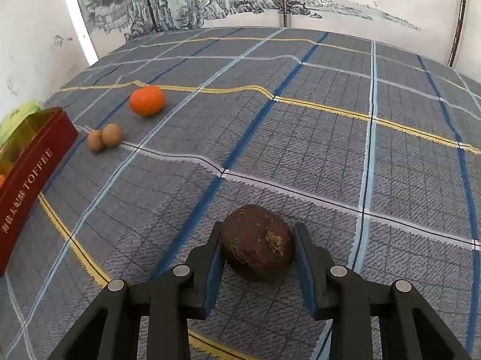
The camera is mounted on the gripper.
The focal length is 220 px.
1. Which direction, right or left, would a robot push the orange fruit at column 148, row 100 to get it to the dark brown fruit at column 256, row 238?
Right.
2. If the robot picked up the dark brown fruit at column 256, row 238 and carried it to the orange fruit at column 148, row 100, would that object end up farther from the camera or closer to it than where it started?
Farther.
3. In the image, should the orange fruit at column 148, row 100 move up or down to reach the dark brown fruit at column 256, row 238?
Down.
4. Is the dark brown fruit at column 256, row 238 too wide to fit in the gripper, which opens to 20 mm? Answer yes or no.
Yes.
